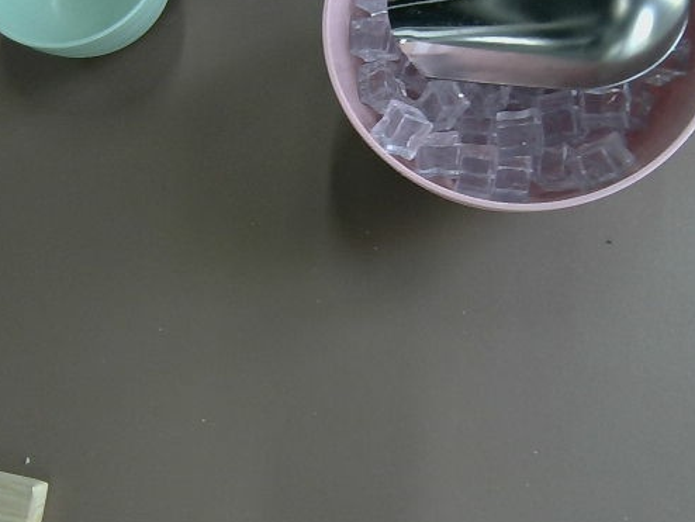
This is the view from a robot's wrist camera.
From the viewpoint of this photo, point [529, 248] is 404mm away.
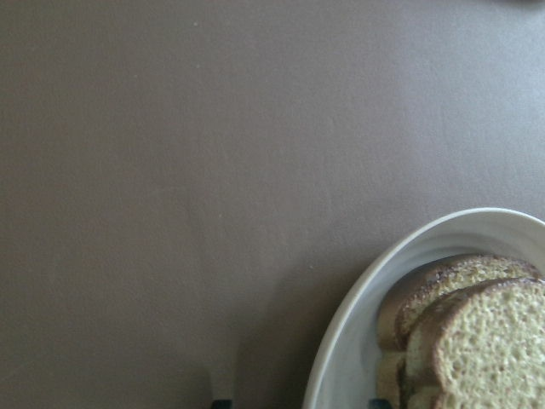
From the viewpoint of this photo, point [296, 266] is 175mm away.
